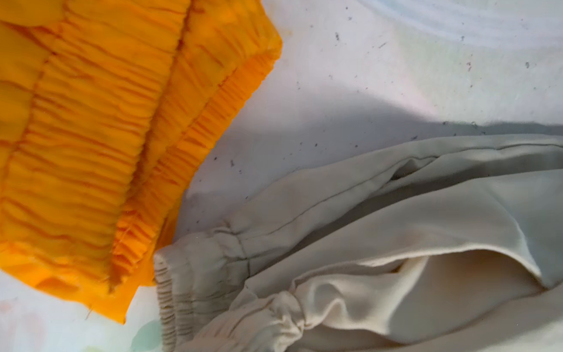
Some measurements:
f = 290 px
In three-dimensional space, how far apart are the point at <200, 169> and the orange shorts seen at <35, 99>? (Unit: centimetres) Round it. Leave out the unit. Answer: 8
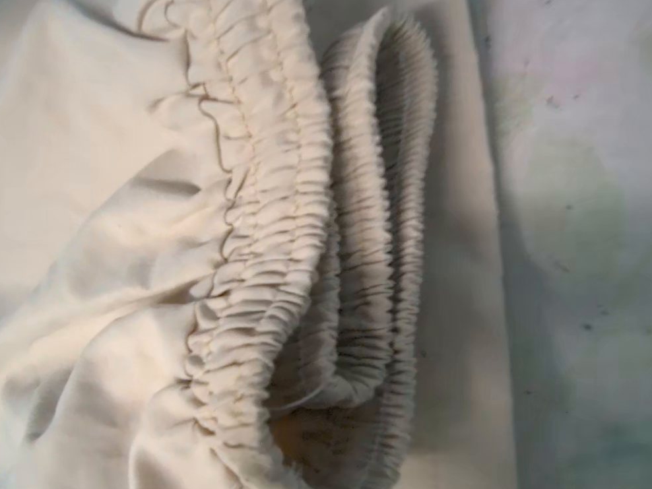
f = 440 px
In three-dimensional space, how far apart are the point at <562, 151> and the waistband seen at <266, 210>? (Unit: centimetres) Round it. Leave out the unit. Answer: 9
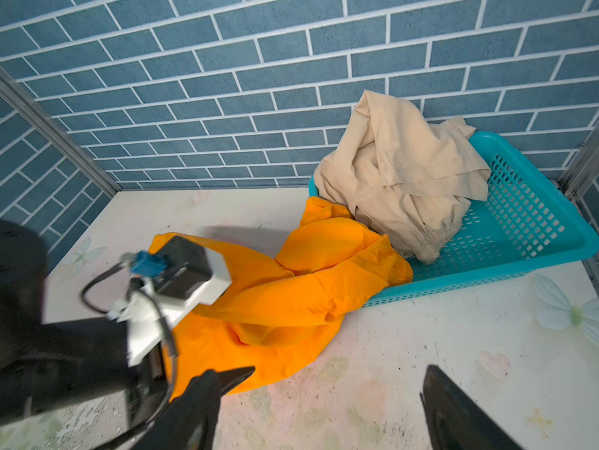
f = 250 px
In three-dimensional space, how far apart are the beige shorts seen at <398, 175> and the point at <139, 211>? (Unit: centimetres) Round it. Leave out the unit. Answer: 70
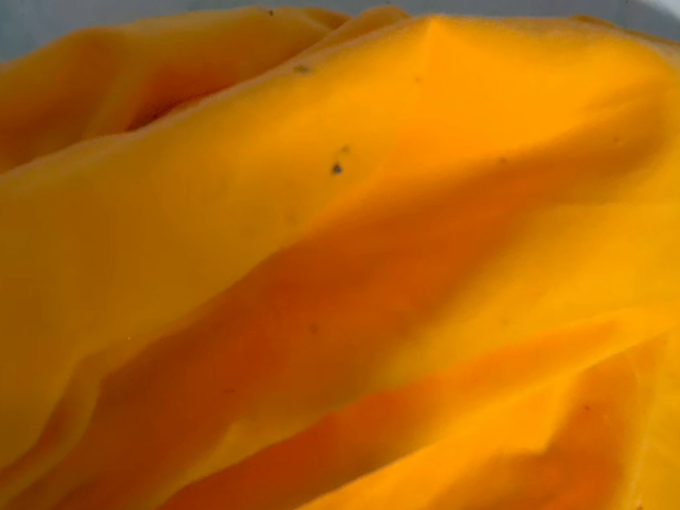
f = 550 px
In three-dimensional space, how far apart are the point at <641, 24> and the point at <540, 147>? (Unit: centimetres) Round it. Leave out the unit. Answer: 14
